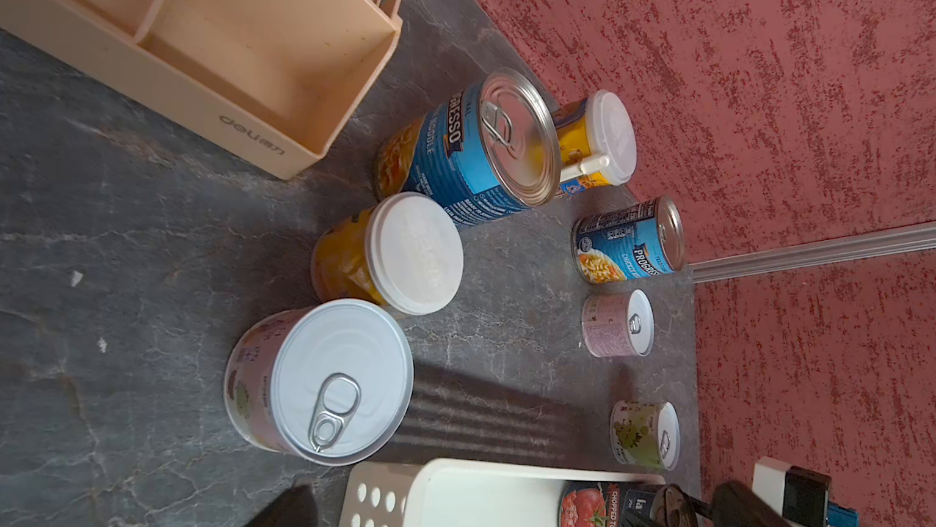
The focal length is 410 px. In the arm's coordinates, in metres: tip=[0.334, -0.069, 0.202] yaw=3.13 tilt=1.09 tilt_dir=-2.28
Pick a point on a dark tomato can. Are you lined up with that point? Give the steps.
Dark tomato can: pixel (593, 504)
Where the gripper would land if it went straight down: (222, 445)
Error right in the image ≈ 0.304 m
Error up in the image ≈ -0.068 m
Image right, in the arm's axes = (cos(yaw), sin(yaw)) = (cos(3.13), sin(3.13)) = (-1.000, 0.012)
Image up, in the arm's axes = (-sin(yaw), cos(yaw)) = (-0.012, -1.000)
Move = error right × image right + error up × image up = 0.304 × (-1.000, 0.012) + (-0.068) × (-0.012, -1.000) = (-0.303, 0.072) m
Target = tip + move = (0.334, -0.069) + (-0.303, 0.072) = (0.031, 0.003) m
Distance to move = √((-0.303)² + 0.072²) = 0.311 m
Lined up (within 0.02 m)? 0.311 ≥ 0.02, so no
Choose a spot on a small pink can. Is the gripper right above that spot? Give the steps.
Small pink can: pixel (617, 315)
Where the gripper would land if it went straight down: (222, 445)
Error right in the image ≈ 0.369 m
Error up in the image ≈ 0.110 m
Image right, in the arm's axes = (cos(yaw), sin(yaw)) = (cos(3.13), sin(3.13)) = (-1.000, 0.012)
Image up, in the arm's axes = (-sin(yaw), cos(yaw)) = (-0.012, -1.000)
Move = error right × image right + error up × image up = 0.369 × (-1.000, 0.012) + 0.110 × (-0.012, -1.000) = (-0.370, -0.106) m
Target = tip + move = (0.334, -0.069) + (-0.370, -0.106) = (-0.036, -0.175) m
Distance to move = √((-0.370)² + (-0.106)²) = 0.385 m
Lined up (within 0.02 m)? 0.385 ≥ 0.02, so no
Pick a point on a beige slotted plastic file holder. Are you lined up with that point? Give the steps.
Beige slotted plastic file holder: pixel (202, 7)
Where the gripper would land if it went straight down: (222, 445)
Error right in the image ≈ -0.050 m
Error up in the image ≈ 0.210 m
Image right, in the arm's axes = (cos(yaw), sin(yaw)) = (cos(3.13), sin(3.13)) = (-1.000, 0.012)
Image up, in the arm's axes = (-sin(yaw), cos(yaw)) = (-0.012, -1.000)
Move = error right × image right + error up × image up = -0.050 × (-1.000, 0.012) + 0.210 × (-0.012, -1.000) = (0.047, -0.211) m
Target = tip + move = (0.334, -0.069) + (0.047, -0.211) = (0.381, -0.280) m
Distance to move = √(0.047² + (-0.211)²) = 0.216 m
Lined up (within 0.02 m)? 0.216 ≥ 0.02, so no
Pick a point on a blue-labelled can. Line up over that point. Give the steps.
Blue-labelled can: pixel (475, 154)
Where the gripper would land if it went straight down: (222, 445)
Error right in the image ≈ 0.073 m
Error up in the image ≈ 0.153 m
Image right, in the arm's axes = (cos(yaw), sin(yaw)) = (cos(3.13), sin(3.13)) = (-1.000, 0.012)
Image up, in the arm's axes = (-sin(yaw), cos(yaw)) = (-0.012, -1.000)
Move = error right × image right + error up × image up = 0.073 × (-1.000, 0.012) + 0.153 × (-0.012, -1.000) = (-0.075, -0.152) m
Target = tip + move = (0.334, -0.069) + (-0.075, -0.152) = (0.259, -0.221) m
Distance to move = √((-0.075)² + (-0.152)²) = 0.169 m
Lined up before moving (within 0.02 m)? 0.169 ≥ 0.02, so no
